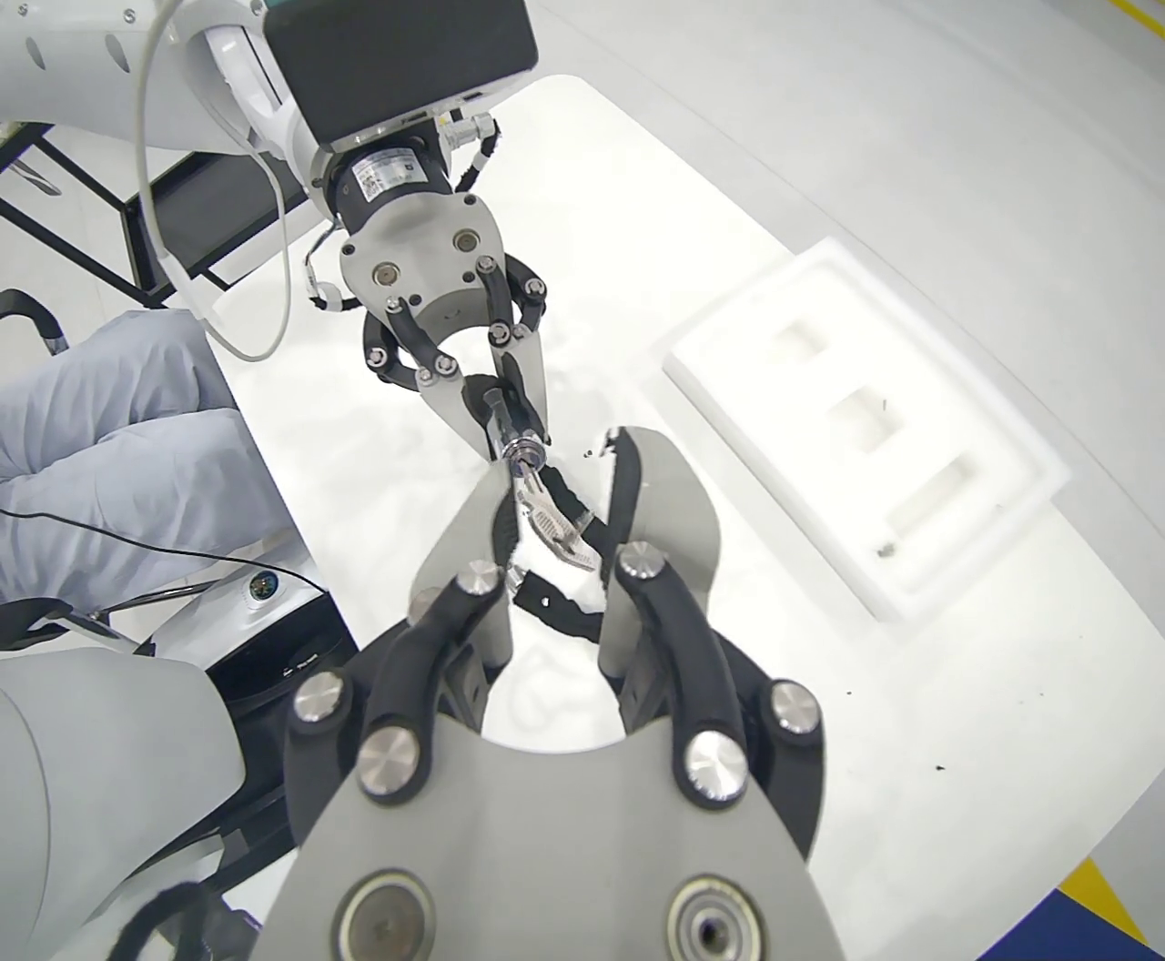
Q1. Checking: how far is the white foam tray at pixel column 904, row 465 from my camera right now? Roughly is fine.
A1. From where the picture was taken, the white foam tray at pixel column 904, row 465 is about 15in away.

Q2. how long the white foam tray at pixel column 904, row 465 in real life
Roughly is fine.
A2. The estimated length of the white foam tray at pixel column 904, row 465 is 13in.

